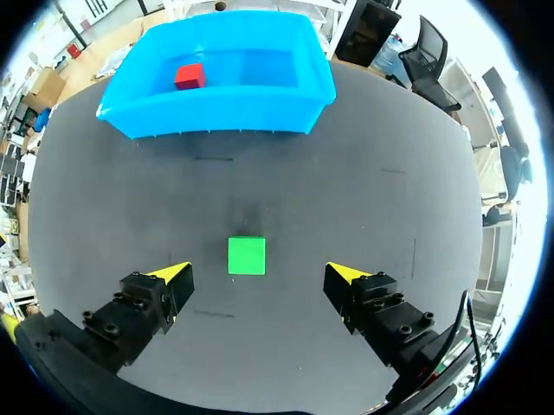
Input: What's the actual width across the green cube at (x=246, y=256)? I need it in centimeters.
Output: Best guess: 2.9 cm.
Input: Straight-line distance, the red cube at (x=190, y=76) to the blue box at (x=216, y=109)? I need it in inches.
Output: I'd say 2.9 in.
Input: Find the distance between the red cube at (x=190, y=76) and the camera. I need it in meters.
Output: 0.153 m from the camera.
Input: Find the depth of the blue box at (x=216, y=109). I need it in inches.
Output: 5.4 in or so.
